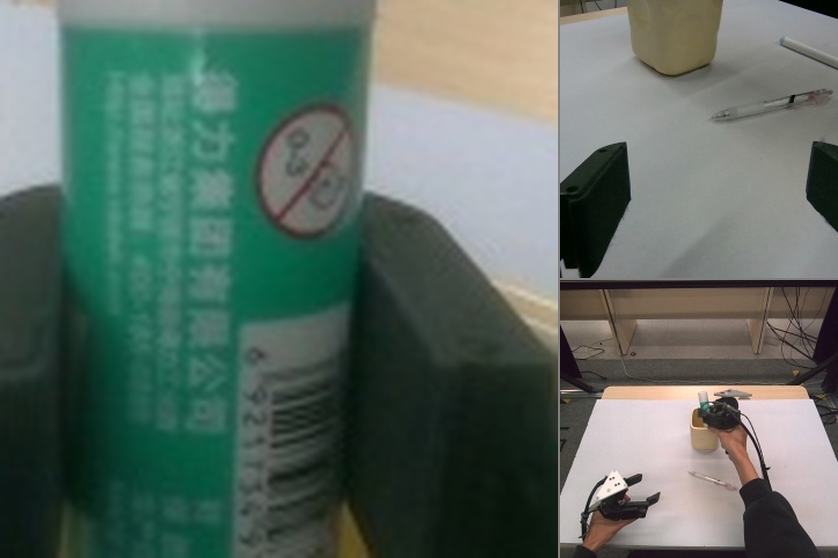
How far is the glue stick near [217, 221] from where the picture was taken (meters)? Digits only. 0.078
Give me the depth of the surface at [536, 474]. [meters] Digits only. 0.074
Work out how far the surface at [532, 11] is from the camera's viewpoint. [meters] Digits only. 0.367
What's the distance from my viewpoint to the surface at [245, 74] (meters)? Digits only. 0.076
camera to the surface at [154, 293] distance pls
[meters] Digits only. 0.080
How far off is the surface at [240, 359] from whoever took this picture (meters)? Digits only. 0.081
What's the z-distance of the surface at [40, 427] from the camera (meters)? Digits only. 0.070
